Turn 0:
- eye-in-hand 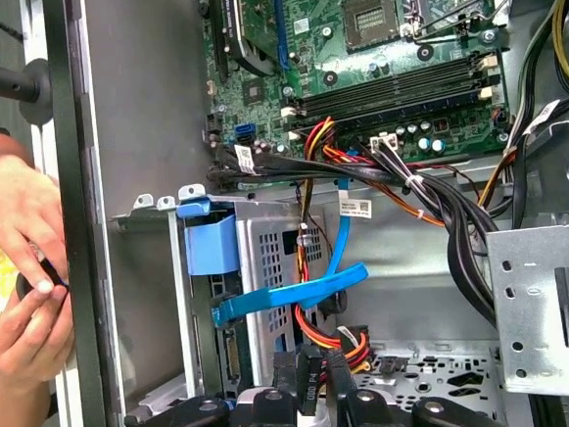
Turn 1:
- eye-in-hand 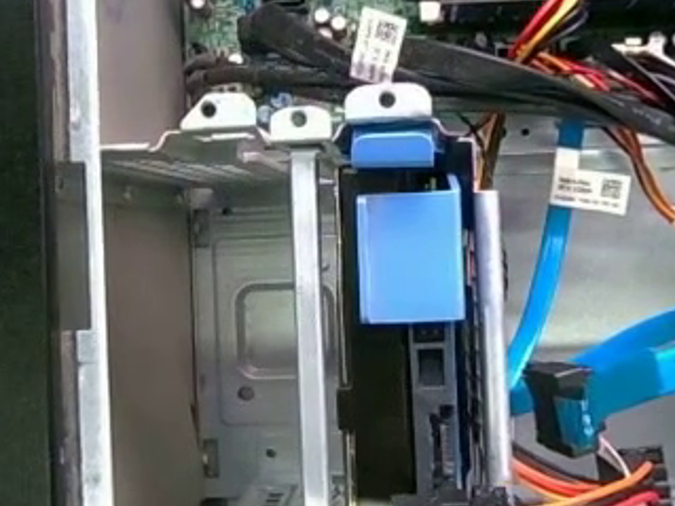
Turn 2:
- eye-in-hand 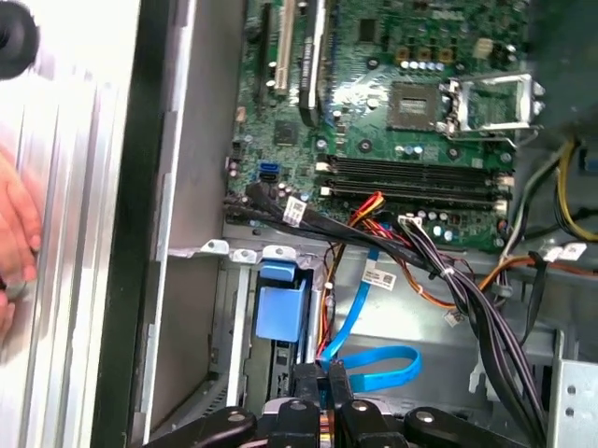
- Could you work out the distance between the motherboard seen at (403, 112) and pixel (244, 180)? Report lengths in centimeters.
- 15.2 centimeters
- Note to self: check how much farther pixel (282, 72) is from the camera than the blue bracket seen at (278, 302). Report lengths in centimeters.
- 13.2 centimeters
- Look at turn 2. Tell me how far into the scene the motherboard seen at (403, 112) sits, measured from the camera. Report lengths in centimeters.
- 32.2 centimeters
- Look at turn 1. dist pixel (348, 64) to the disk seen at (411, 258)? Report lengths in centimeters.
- 9.2 centimeters
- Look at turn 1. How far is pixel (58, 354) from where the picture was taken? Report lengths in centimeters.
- 16.1 centimeters
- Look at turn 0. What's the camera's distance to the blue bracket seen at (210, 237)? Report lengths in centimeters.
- 20.3 centimeters
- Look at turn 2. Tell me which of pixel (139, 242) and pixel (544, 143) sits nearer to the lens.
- Pixel (139, 242)
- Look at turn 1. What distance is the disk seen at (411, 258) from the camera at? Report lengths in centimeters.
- 16.9 centimeters
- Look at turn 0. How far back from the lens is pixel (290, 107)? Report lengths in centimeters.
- 31.8 centimeters
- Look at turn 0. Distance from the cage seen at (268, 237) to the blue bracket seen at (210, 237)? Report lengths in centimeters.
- 4.4 centimeters
